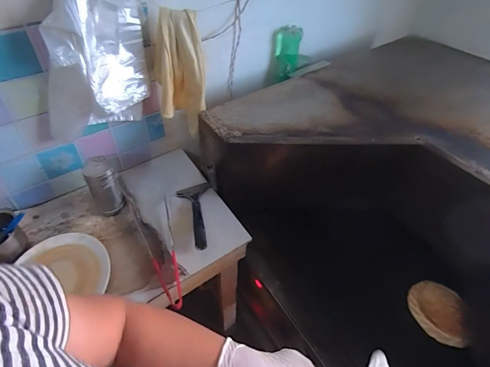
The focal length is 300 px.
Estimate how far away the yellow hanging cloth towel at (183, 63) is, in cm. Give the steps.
Edge pixels: (191, 10), (191, 135)
True span ≈ 31.9 cm
Span in pixels = 135 - 10 = 125 px
Distance from the camera = focal length * true span / span in pixels = 300 * 31.9 / 125 = 76.6 cm
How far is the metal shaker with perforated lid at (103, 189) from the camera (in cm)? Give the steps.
Edge pixels: (91, 157), (116, 214)
True span ≈ 16.3 cm
Span in pixels = sqrt((116 - 91)^2 + (214 - 157)^2) = 62 px
Distance from the camera = focal length * true span / span in pixels = 300 * 16.3 / 62 = 78.9 cm
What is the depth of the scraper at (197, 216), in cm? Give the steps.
Edge pixels: (184, 188), (206, 248)
True span ≈ 17.2 cm
Span in pixels = sqrt((206 - 184)^2 + (248 - 188)^2) = 64 px
Distance from the camera = focal length * true span / span in pixels = 300 * 17.2 / 64 = 80.6 cm
